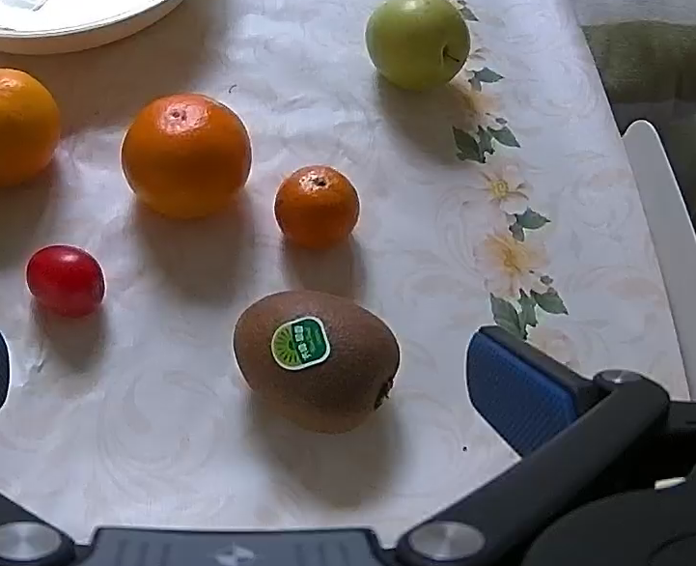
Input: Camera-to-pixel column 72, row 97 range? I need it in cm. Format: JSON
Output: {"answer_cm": 34}
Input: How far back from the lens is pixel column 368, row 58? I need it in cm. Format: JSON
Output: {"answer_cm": 39}
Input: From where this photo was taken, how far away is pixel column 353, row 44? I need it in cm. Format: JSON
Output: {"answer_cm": 39}
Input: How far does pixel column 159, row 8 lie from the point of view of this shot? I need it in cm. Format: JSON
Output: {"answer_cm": 34}
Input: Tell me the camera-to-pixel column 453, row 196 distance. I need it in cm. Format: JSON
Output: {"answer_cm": 35}
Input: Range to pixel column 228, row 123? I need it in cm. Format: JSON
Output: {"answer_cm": 30}
